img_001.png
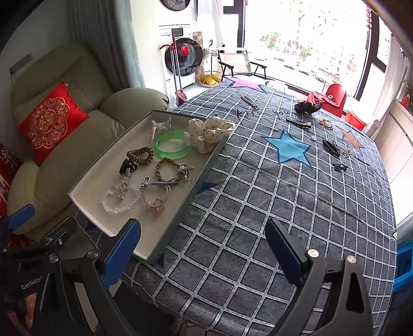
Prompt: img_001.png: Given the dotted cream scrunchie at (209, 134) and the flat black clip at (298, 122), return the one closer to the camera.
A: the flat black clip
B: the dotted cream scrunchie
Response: B

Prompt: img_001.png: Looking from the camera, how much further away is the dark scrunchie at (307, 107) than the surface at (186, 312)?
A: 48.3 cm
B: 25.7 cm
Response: B

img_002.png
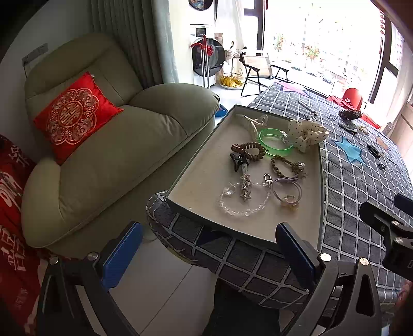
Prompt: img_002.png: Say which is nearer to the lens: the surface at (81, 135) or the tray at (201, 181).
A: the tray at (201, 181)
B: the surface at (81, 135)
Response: A

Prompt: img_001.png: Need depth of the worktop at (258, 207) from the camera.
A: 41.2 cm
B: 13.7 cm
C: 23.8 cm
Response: C

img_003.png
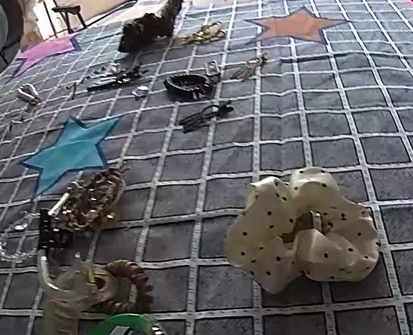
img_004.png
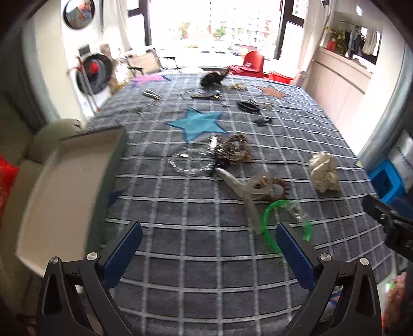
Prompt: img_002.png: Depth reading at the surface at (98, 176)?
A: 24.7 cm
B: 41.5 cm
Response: B

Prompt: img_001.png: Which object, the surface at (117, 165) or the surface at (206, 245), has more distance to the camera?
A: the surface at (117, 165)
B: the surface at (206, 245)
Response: A

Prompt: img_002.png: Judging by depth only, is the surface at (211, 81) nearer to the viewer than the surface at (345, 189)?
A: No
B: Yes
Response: A

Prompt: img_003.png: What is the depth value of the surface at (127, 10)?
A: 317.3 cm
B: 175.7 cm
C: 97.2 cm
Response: B

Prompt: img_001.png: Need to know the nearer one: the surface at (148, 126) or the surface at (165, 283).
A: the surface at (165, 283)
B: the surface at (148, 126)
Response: A

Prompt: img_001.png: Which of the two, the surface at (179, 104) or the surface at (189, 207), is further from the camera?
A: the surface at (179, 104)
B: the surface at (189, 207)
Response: A

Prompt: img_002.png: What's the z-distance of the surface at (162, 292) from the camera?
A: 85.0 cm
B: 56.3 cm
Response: B

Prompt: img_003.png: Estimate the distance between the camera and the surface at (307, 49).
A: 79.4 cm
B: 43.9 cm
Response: B

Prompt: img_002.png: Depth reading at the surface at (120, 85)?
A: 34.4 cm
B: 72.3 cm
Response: B

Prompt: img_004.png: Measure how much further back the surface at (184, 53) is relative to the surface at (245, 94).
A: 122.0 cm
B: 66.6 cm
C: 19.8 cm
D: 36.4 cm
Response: A

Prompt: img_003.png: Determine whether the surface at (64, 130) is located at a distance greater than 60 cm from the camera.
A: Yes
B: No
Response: B

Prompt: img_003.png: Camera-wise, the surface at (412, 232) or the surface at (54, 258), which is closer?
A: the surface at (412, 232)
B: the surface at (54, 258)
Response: A

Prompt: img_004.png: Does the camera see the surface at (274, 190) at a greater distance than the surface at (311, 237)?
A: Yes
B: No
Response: A

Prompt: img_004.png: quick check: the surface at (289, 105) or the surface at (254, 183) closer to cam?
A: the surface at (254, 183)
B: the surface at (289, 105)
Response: A

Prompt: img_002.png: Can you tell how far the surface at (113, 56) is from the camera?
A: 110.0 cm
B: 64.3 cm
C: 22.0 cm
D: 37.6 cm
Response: B

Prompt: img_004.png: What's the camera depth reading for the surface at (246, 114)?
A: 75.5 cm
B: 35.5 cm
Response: B

